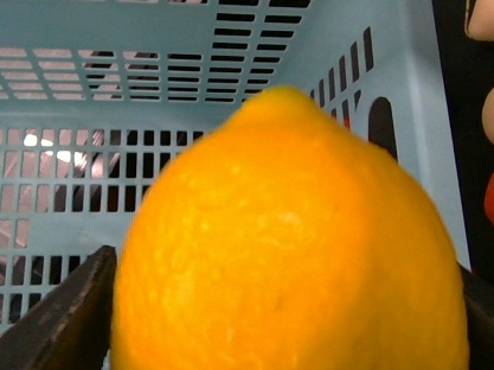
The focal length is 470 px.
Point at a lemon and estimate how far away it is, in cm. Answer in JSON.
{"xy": [292, 274], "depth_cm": 6.5}
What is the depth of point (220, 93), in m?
0.351
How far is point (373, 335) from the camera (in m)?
0.065
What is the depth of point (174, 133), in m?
0.372
